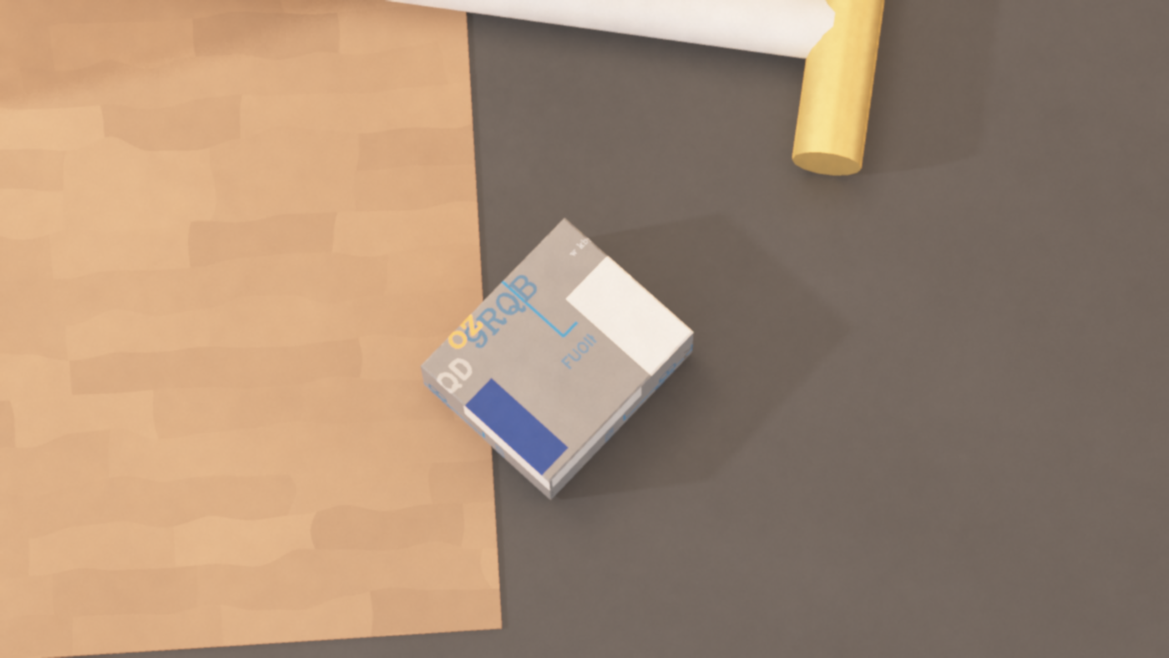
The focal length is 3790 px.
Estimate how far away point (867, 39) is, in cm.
147.5
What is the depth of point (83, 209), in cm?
148.5
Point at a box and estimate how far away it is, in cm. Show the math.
Location: (557, 358)
Edge pixels: (482, 436), (632, 279)
Span in pixels = √((632 - 482)² + (436 - 279)²) = 217 px
Real span ≈ 8.3 cm
Distance from the camera = focal length × real span / span in pixels = 3790 × 8.3 / 217 = 145.0 cm
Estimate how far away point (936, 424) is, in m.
1.459
